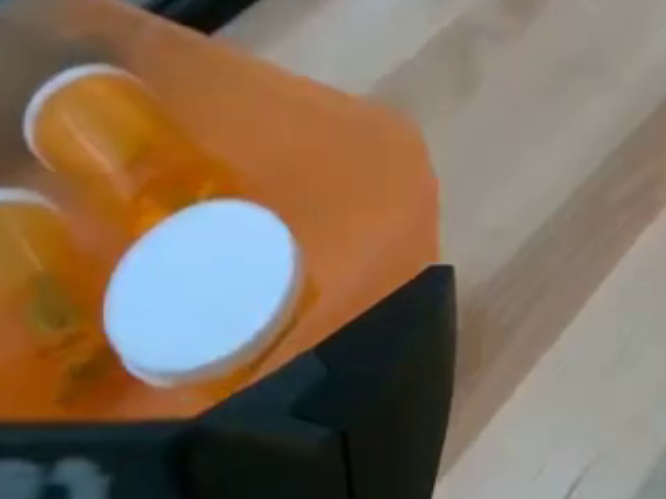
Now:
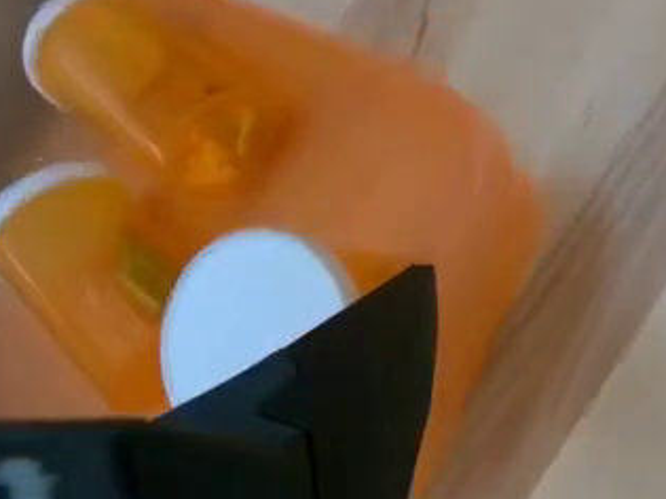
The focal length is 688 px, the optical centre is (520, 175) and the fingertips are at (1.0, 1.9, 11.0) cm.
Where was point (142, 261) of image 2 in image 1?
[57, 301]
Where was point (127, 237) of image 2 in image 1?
[54, 277]
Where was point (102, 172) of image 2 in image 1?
[56, 211]
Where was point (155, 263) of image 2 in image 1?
[68, 304]
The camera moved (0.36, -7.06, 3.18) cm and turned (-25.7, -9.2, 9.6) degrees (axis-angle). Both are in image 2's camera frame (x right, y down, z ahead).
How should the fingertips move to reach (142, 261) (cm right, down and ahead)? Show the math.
Match in image 1: (57, 301)
Lens distortion: small
Without the rotation = (57, 301) rotated by (25.7, 9.2, -9.6) degrees = (204, 52)
Disparity in y = 52 − 261 = -209 px
Pixels from centre = 52 − 175 = -123 px
Depth = (focal length × move down − pixels from centre × move ahead) ÷ disparity = (688 × (-7.06) − (-123) × 3.18) ÷ (-209) = (-4857.28 − (-391.14)) ÷ (-209) = -4466.14 ÷ (-209) = 21.4 cm
Right of the camera = (x − centre x) × depth ÷ focal length = (142 − 520) × 21.4 ÷ 688 = -11.8 cm
Down from the camera = (y − centre y) × depth ÷ focal length = (261 − 175) × 21.4 ÷ 688 = 2.7 cm
From the fingertips = (right, down, depth) − fingertips = (-11.8, 2.7, 21.4) − (1.0, 1.9, 11.0) = (-12.8, 0.8, 10.4) cm
Between the fingers? no
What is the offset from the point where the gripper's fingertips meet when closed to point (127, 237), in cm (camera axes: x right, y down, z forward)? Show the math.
Match in image 1: (54, 277)
Lens distortion: small
Without the rotation = (54, 277) rotated by (25.7, 9.2, -9.6) degrees = (193, 31)
Disparity in y = 31 − 237 = -206 px
Pixels from centre = 31 − 175 = -144 px
Depth = (focal length × move down − pixels from centre × move ahead) ÷ disparity = (688 × (-7.06) − (-144) × 3.18) ÷ (-206) = (-4857.28 − (-457.92)) ÷ (-206) = -4399.36 ÷ (-206) = 21.4 cm
Right of the camera = (x − centre x) × depth ÷ focal length = (127 − 520) × 21.4 ÷ 688 = -12.2 cm
Down from the camera = (y − centre y) × depth ÷ focal length = (237 − 175) × 21.4 ÷ 688 = 1.9 cm
From the fingertips = (right, down, depth) − fingertips = (-12.2, 1.9, 21.4) − (1.0, 1.9, 11.0) = (-13.2, 0.0, 10.4) cm
Between the fingers? no
